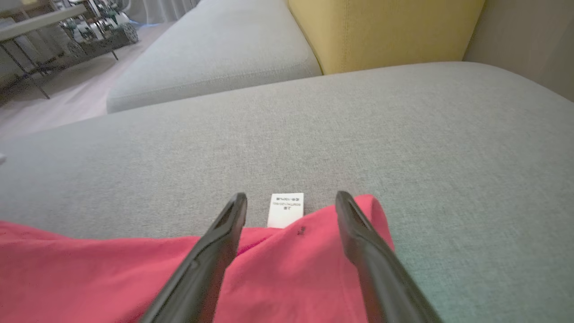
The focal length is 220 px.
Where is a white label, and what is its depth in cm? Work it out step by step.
Position in the image: (286, 209)
Edges: (269, 209), (303, 210)
Size in pixels = √((303 − 269)² + (210 − 209)²) = 34 px
Real size ≈ 2.7 cm
Depth = focal length × real size / size in pixels = 220 × 2.7 / 34 = 17.5 cm
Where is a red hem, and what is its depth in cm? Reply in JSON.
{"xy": [292, 268], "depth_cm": 13.8}
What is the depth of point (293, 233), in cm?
14.5
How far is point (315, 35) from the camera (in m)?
0.54
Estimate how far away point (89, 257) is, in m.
0.15
